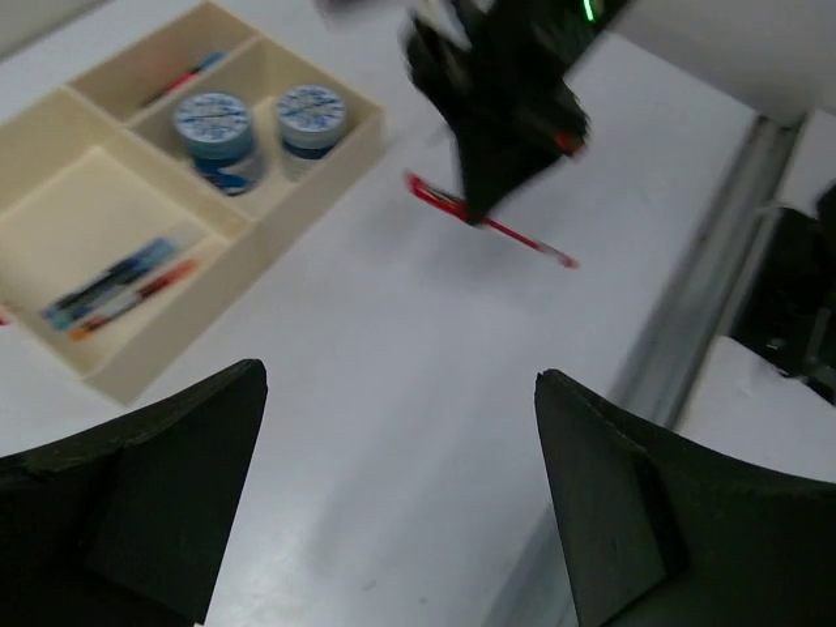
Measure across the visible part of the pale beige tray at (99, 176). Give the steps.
Physical size ≈ 23.1 cm
Edges: (69, 85), (257, 276)
Size in pixels = √((257 − 69)² + (276 − 85)²) = 268 px
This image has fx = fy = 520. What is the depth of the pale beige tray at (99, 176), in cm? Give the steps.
Distance from the camera = focal length × physical size / size in pixels = 520 × 23.1 / 268 = 44.8 cm
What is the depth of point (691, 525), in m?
0.066
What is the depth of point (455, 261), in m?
0.497
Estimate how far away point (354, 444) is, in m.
0.412
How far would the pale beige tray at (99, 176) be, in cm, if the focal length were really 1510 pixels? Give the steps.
Distance from the camera = focal length × physical size / size in pixels = 1510 × 23.1 / 268 = 130.2 cm
